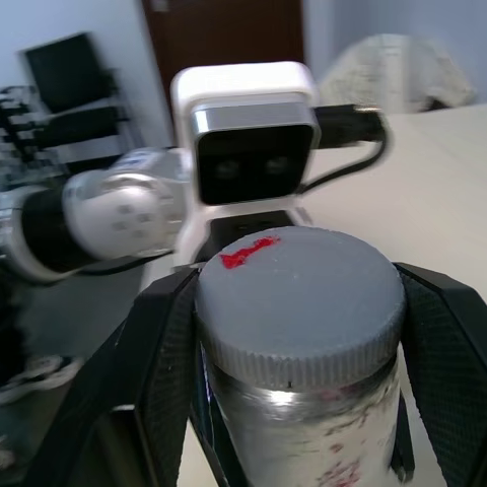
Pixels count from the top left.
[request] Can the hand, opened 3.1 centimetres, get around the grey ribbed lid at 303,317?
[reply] nope
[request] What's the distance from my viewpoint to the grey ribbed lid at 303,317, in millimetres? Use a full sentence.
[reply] The z-distance from the camera to the grey ribbed lid at 303,317 is 84 millimetres.
